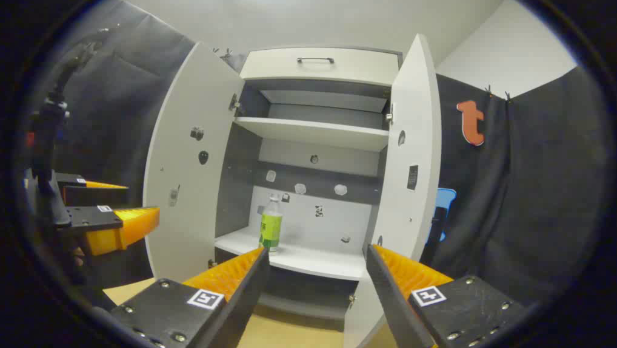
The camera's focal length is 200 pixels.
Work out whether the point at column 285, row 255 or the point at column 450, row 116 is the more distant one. Farther: the point at column 450, row 116
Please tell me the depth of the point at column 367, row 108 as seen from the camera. Somewhere near 729 mm.
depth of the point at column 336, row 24 The depth is 1172 mm.
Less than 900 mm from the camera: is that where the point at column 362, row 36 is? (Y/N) N
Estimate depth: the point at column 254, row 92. The point at column 254, row 92 sits about 662 mm away.
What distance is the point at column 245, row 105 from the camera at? That's 627 mm.
